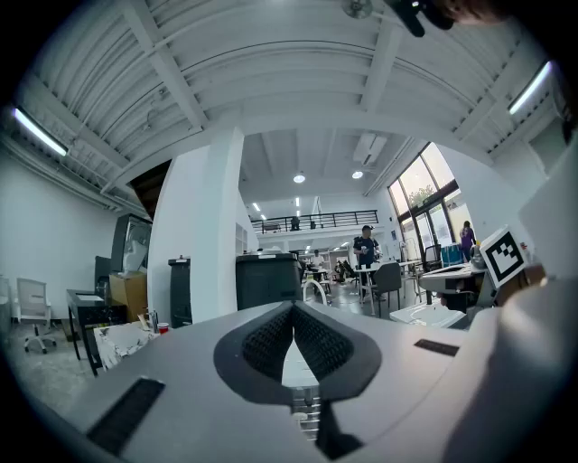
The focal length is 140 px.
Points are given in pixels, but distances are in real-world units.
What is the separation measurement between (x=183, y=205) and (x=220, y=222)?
3.416 ft

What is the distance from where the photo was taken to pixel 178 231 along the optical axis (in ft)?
4.241

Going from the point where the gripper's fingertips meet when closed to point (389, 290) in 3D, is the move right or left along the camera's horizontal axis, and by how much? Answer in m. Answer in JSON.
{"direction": "right", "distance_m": 1.458}

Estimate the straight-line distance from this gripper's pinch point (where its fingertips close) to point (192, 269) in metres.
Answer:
0.908

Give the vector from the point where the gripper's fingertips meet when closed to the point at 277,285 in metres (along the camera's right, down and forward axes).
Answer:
(-0.109, 0.358, 0.930)

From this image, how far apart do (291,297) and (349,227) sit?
6.011m

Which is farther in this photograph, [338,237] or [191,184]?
[338,237]

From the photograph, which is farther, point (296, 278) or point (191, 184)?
point (191, 184)

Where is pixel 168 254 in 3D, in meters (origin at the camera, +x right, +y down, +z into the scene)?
(-1.290, 0.224, 1.152)

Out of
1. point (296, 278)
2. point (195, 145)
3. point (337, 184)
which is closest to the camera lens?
point (296, 278)

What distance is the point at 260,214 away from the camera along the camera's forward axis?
7.319 m

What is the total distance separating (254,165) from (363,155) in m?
5.073

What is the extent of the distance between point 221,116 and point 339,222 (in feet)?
20.447

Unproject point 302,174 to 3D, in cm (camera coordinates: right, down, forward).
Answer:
(55.9, -282.6, 628.0)

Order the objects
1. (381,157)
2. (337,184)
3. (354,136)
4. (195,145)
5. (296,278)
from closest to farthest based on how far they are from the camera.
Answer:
(296,278) → (195,145) → (354,136) → (381,157) → (337,184)

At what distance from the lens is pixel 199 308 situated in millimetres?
682

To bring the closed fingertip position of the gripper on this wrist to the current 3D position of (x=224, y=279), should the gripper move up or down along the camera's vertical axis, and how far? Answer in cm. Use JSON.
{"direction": "down", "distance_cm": 24.2}

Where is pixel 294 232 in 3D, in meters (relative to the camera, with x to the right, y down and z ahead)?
(0.209, -0.025, 6.532)

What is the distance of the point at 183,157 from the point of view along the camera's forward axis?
145.5 centimetres

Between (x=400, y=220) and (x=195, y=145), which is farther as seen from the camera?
(x=400, y=220)

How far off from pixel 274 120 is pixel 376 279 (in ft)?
7.898

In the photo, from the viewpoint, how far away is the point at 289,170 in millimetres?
6884

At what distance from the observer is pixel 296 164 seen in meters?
6.446

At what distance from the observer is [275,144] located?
5.269 meters

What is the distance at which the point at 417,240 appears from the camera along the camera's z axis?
4369 millimetres

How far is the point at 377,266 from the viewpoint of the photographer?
2.054 m

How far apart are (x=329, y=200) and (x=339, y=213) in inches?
35.82
